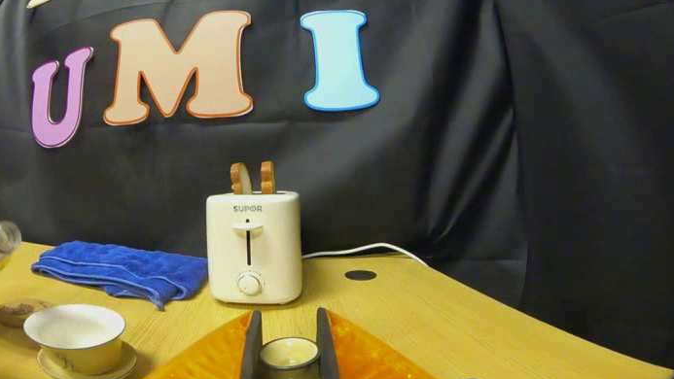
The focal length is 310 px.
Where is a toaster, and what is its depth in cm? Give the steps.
Position in the image: (254, 246)
Edge pixels: (205, 234), (300, 234)
Apparent size = 300 - 205 = 95 px
Physical size ≈ 13.2 cm
Depth = focal length · physical size / apparent size = 310 · 13.2 / 95 = 43.1 cm
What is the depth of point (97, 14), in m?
0.692
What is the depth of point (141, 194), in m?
0.718
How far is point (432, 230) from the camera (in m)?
0.691
